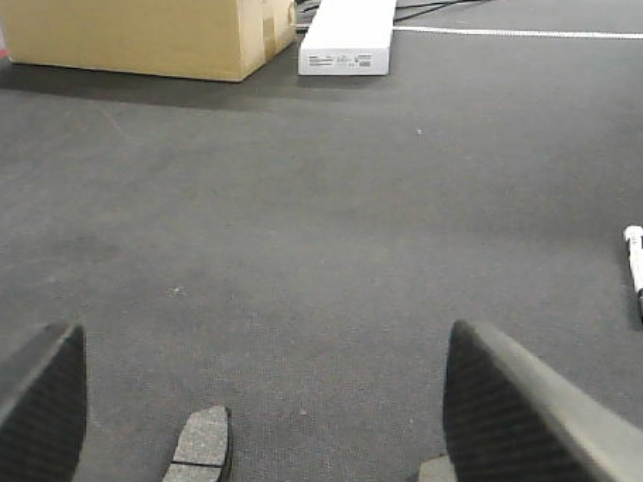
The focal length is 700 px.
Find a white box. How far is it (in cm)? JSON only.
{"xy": [346, 40], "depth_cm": 110.9}
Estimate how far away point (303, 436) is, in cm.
46.2
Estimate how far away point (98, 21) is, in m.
1.140
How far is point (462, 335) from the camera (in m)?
0.115
